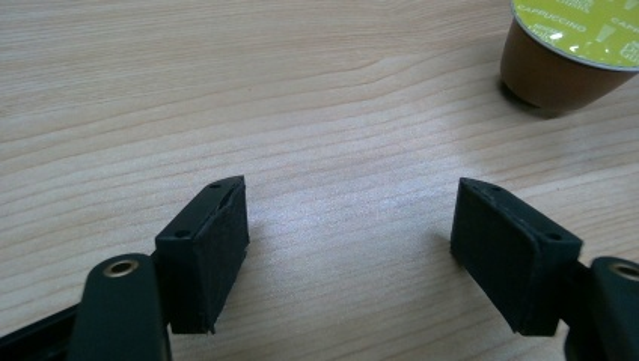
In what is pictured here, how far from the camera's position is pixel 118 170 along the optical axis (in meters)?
0.121

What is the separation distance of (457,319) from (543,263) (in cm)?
4.5

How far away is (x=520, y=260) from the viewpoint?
0.207ft

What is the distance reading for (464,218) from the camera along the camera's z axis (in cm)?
8.4

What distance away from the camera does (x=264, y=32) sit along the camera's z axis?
6.30 inches

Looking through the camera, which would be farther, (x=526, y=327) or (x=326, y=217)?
(x=326, y=217)

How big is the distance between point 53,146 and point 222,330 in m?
0.100

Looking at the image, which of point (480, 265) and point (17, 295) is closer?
point (480, 265)

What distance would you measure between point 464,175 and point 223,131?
3.70 inches

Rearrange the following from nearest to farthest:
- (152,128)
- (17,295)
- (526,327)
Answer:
(526,327), (17,295), (152,128)

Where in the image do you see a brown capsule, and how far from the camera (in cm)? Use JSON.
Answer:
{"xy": [567, 50], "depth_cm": 10.2}

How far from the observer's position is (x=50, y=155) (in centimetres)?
12.5

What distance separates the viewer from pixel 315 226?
11.1 cm

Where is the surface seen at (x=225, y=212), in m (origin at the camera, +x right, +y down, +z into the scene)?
(-0.022, 0.007, 0.076)

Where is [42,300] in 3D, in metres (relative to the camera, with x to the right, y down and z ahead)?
(-0.084, 0.036, 0.099)

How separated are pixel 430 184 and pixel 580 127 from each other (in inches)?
2.81

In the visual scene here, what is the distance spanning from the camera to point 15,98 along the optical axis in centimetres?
13.9

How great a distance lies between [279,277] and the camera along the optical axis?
10.3cm
